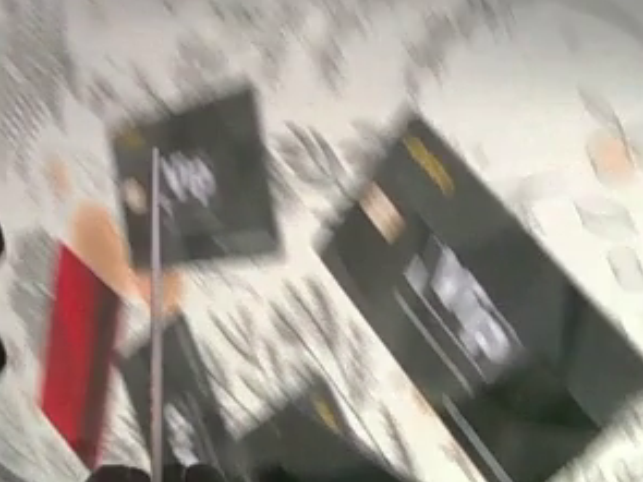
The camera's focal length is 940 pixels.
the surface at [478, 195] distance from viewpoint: 23 centimetres
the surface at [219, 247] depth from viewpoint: 30 centimetres
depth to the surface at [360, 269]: 26 centimetres
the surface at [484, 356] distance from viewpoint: 23 centimetres
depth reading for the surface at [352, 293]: 26 centimetres
